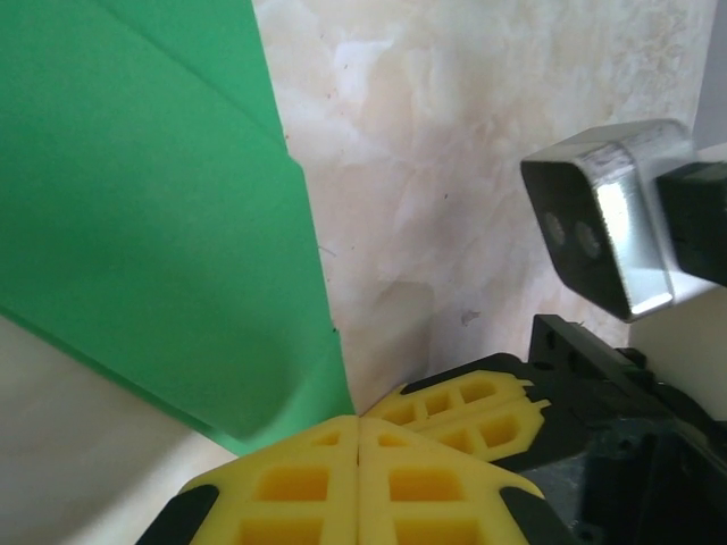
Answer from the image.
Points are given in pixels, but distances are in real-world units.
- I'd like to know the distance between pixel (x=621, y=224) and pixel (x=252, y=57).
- Just about 3.2 inches.
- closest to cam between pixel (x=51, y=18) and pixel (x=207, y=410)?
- Pixel (x=51, y=18) sits closer.
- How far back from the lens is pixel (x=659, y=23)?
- The depth is 11.2 inches.
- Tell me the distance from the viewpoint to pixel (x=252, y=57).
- Roughly 3.5 inches.
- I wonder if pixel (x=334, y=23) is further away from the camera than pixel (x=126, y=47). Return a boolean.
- True
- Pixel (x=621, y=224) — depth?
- Pixel (x=621, y=224) sits about 3.5 inches away.
